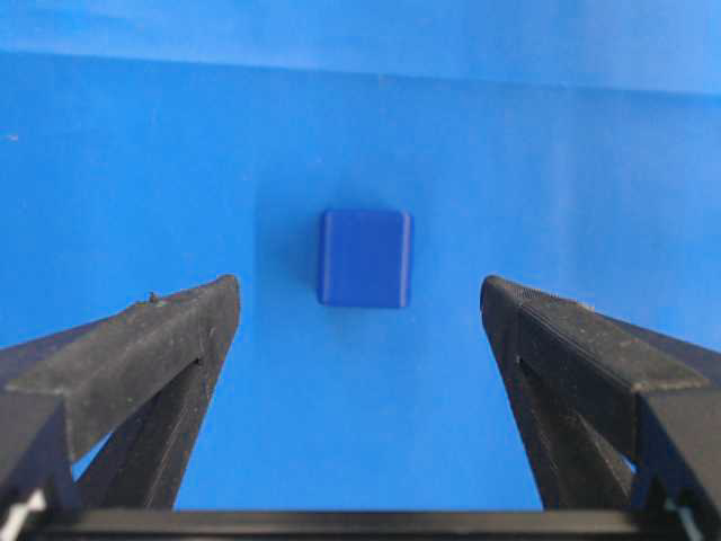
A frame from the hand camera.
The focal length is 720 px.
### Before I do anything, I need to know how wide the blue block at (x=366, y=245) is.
Around 0.036 meters, I'd say.

